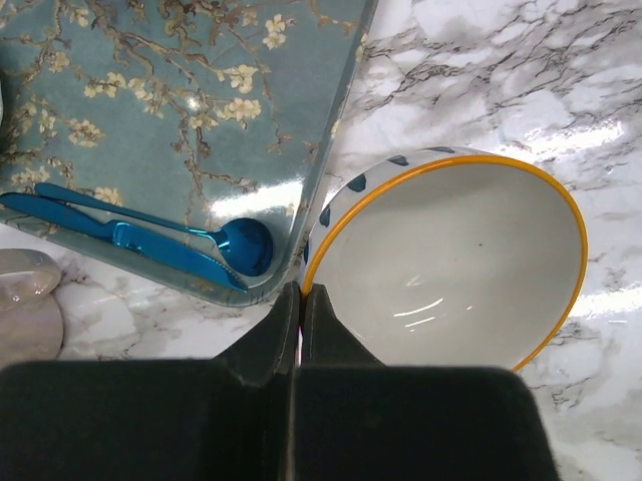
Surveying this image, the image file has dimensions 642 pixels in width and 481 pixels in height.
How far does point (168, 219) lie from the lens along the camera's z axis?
0.296 metres

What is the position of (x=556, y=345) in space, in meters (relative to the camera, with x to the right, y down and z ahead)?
(0.156, 0.067, 0.262)

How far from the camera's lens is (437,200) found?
15.9 centimetres

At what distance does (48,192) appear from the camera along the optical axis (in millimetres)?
309

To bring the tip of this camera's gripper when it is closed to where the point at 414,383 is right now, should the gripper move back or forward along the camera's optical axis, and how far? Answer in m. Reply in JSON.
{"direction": "back", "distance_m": 0.116}

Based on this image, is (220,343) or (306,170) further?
(220,343)

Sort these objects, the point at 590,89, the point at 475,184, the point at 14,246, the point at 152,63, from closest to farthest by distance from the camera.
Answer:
the point at 475,184
the point at 590,89
the point at 152,63
the point at 14,246

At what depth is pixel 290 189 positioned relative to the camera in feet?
0.924

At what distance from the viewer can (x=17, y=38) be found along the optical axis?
0.308m

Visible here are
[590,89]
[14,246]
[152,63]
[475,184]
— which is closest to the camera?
[475,184]

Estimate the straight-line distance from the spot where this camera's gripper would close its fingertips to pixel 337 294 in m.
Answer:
0.023

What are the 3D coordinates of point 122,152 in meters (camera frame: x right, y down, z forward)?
(-0.154, -0.071, 0.299)

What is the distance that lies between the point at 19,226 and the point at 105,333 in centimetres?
10.5

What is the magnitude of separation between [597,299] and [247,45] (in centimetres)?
29.8

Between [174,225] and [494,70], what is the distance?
25.1cm

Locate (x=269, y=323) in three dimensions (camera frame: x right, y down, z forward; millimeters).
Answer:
(-14, 21, 104)

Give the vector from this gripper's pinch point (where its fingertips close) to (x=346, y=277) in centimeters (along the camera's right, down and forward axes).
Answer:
(1.6, -0.5, 2.1)

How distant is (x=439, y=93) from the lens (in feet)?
0.878

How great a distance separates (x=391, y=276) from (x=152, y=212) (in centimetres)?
20.4

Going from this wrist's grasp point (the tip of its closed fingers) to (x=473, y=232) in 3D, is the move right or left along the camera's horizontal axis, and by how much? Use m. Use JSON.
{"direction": "right", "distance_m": 0.071}

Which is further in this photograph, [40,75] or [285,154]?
[40,75]

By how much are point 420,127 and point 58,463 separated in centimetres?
27.4

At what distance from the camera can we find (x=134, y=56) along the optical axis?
11.57 inches

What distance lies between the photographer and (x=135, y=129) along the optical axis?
296 millimetres

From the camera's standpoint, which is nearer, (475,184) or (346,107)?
(475,184)

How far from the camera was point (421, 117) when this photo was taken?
0.886 ft

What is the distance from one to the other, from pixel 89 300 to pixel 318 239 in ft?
0.880
